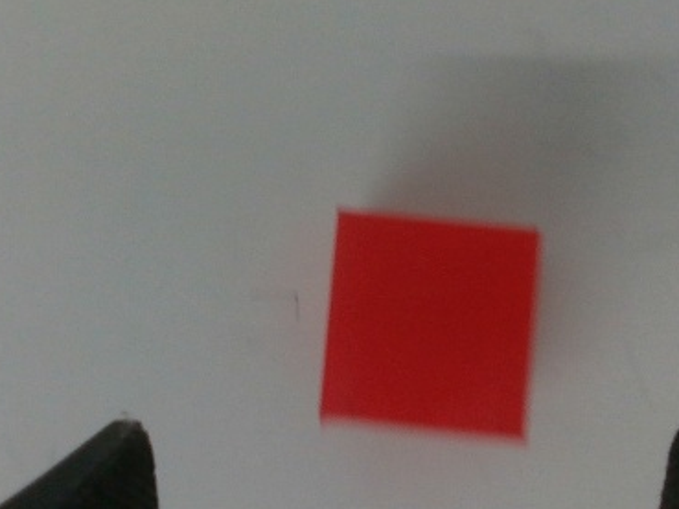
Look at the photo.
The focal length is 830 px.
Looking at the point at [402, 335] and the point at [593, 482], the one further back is the point at [593, 482].
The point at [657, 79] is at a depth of 246 mm.
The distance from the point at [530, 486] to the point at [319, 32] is 149 mm.
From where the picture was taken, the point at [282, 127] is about 252 mm away.
